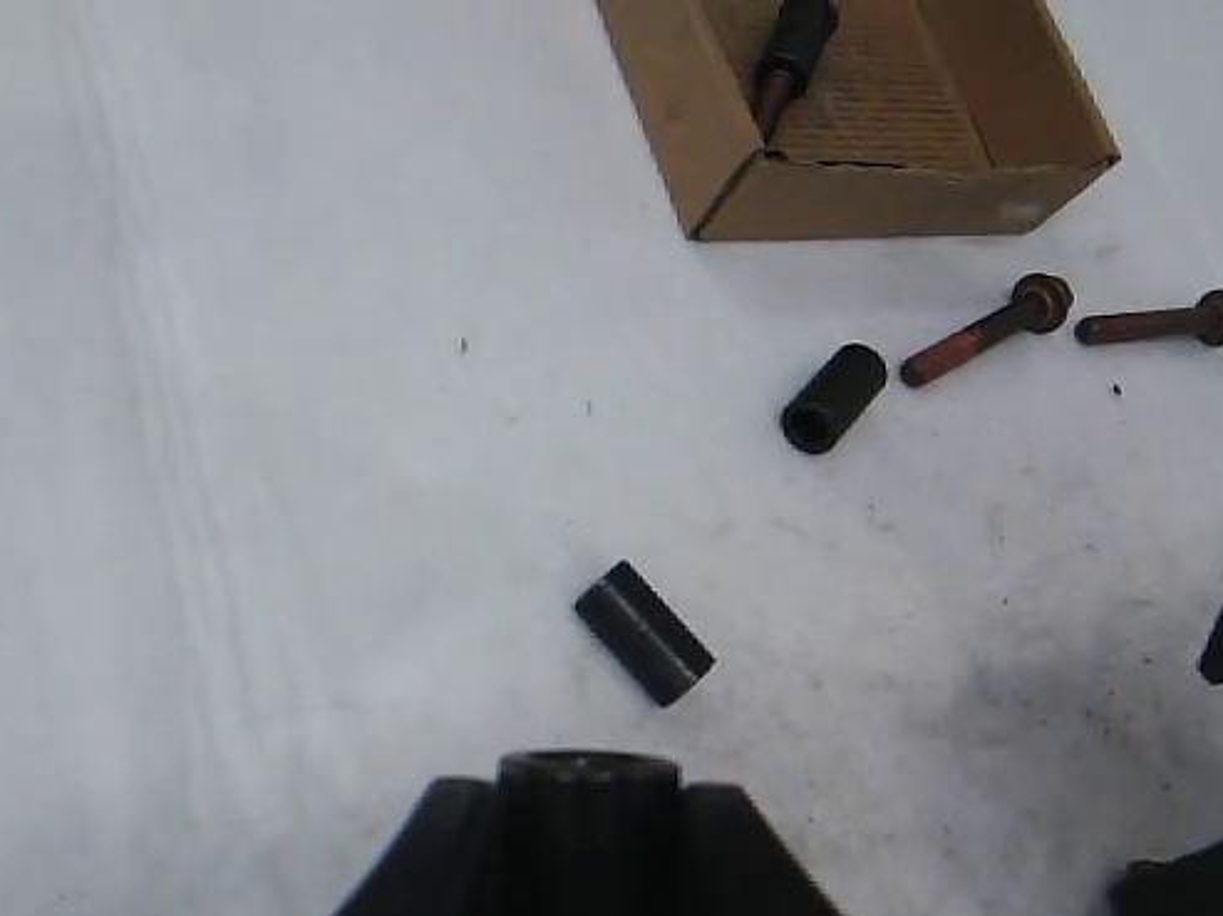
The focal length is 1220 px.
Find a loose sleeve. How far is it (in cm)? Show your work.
Pixel: (648, 634)
Opposite edges: (595, 580), (691, 688)
Size in pixels = √((691 - 595)² + (688 - 580)²) = 144 px
Physical size ≈ 3.4 cm
Depth = focal length × physical size / size in pixels = 1220 × 3.4 / 144 = 28.8 cm
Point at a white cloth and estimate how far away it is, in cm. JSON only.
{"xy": [150, 624], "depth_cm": 26.0}
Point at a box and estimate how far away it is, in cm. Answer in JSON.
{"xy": [919, 192], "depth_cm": 38.2}
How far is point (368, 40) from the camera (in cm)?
35.2
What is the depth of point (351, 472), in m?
0.29
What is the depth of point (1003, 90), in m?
0.44
